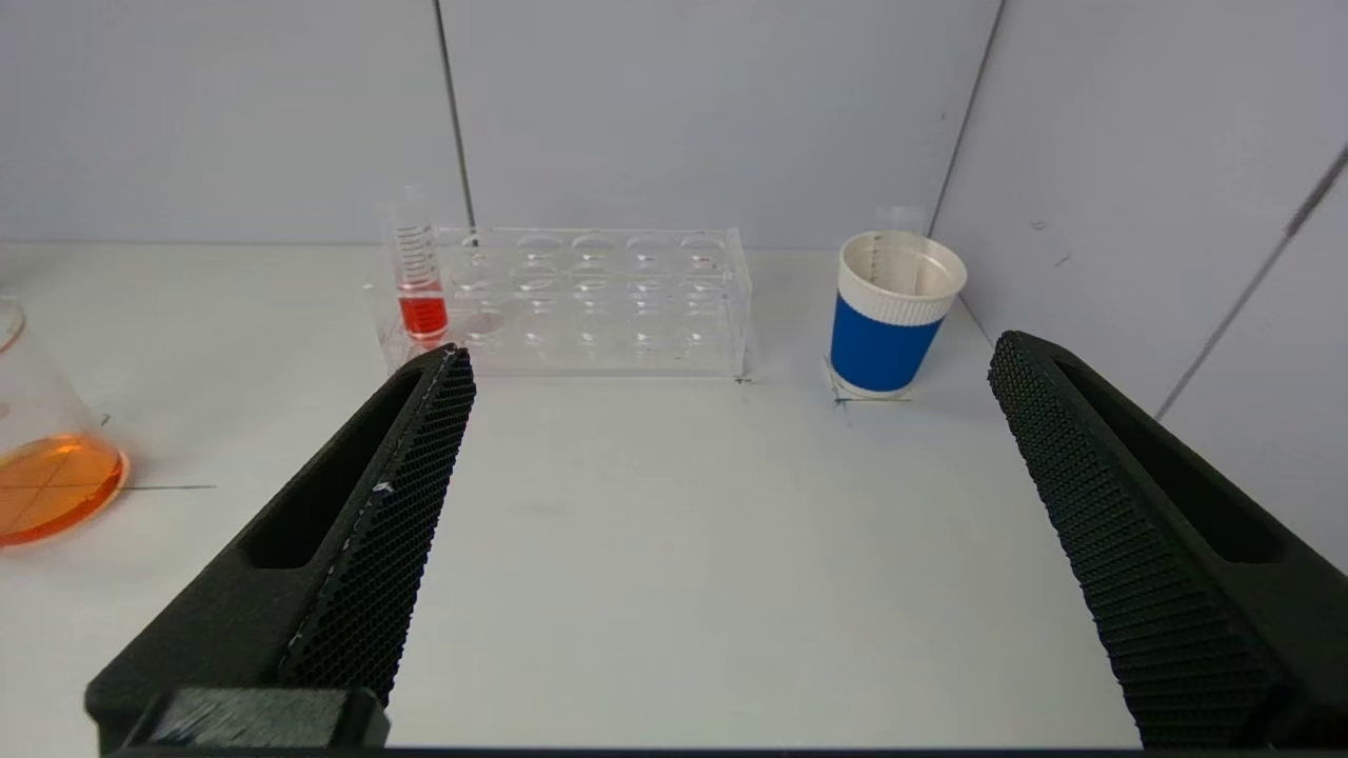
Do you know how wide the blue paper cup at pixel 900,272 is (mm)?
Roughly 63 mm.
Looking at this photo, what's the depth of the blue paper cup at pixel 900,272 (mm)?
446 mm or so.
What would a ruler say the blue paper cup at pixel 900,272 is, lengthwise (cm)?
I'd guess 10.8 cm.
